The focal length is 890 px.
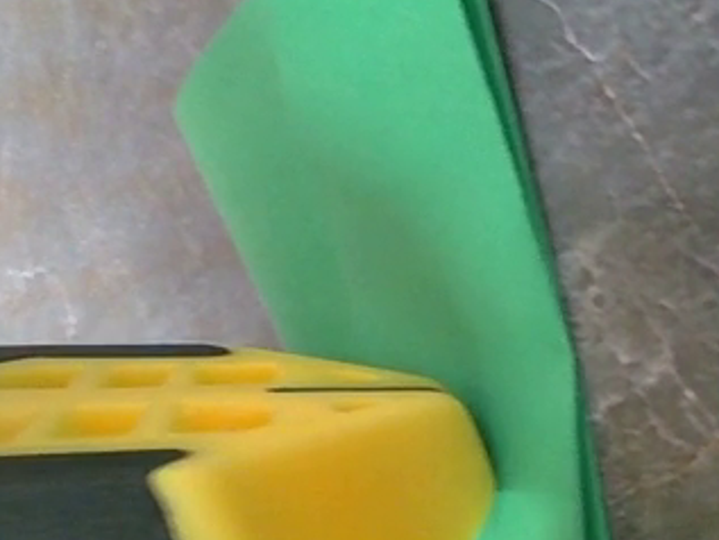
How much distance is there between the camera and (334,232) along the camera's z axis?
0.410 feet

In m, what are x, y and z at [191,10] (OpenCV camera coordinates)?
(-0.026, -0.042, 0.151)

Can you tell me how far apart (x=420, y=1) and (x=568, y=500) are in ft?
0.189

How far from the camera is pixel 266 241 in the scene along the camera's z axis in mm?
146

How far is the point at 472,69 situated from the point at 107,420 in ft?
0.177

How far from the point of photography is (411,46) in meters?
0.101

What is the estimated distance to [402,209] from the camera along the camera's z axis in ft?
0.357

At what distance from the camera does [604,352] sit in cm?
8.8

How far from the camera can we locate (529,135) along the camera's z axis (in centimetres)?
9.2

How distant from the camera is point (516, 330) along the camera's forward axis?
98 mm

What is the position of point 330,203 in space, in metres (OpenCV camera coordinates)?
(-0.004, -0.009, 0.123)

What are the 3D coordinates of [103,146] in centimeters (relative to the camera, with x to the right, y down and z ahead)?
(-5.3, -2.6, 20.0)

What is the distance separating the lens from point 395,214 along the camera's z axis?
110mm

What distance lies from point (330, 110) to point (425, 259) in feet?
0.080

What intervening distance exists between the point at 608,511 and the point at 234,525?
1.55 inches

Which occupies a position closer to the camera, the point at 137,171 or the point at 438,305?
the point at 438,305

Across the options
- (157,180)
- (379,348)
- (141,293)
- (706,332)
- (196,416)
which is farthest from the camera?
(141,293)

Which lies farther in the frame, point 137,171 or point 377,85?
point 137,171

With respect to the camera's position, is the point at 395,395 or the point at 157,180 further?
the point at 157,180

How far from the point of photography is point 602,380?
0.293 feet

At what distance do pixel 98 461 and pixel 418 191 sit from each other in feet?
0.150

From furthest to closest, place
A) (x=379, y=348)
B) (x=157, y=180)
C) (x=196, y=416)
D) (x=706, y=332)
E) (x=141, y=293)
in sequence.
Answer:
(x=141, y=293) > (x=157, y=180) > (x=379, y=348) > (x=196, y=416) > (x=706, y=332)

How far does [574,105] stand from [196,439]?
4.9 cm
